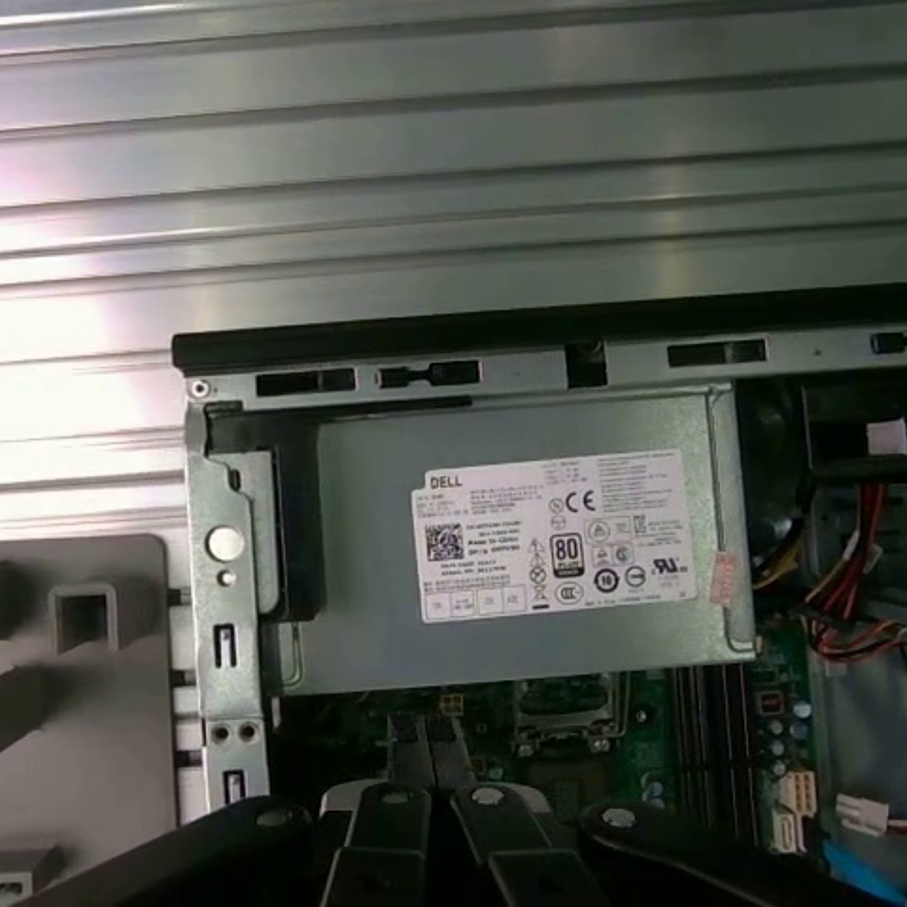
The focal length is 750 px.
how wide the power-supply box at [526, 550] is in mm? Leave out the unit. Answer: 78
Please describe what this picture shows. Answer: The picture shows an opened desktop computer with a Dell power supply on a ridged metallic surface, with a black gripper at the bottom edge and part of a grey object at the left.
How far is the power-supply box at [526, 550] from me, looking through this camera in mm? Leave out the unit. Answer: 209
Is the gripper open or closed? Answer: The gripper is closed.
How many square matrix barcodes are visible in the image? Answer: There is one square matrix barcode visible.
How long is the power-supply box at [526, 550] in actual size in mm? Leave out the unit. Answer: 117
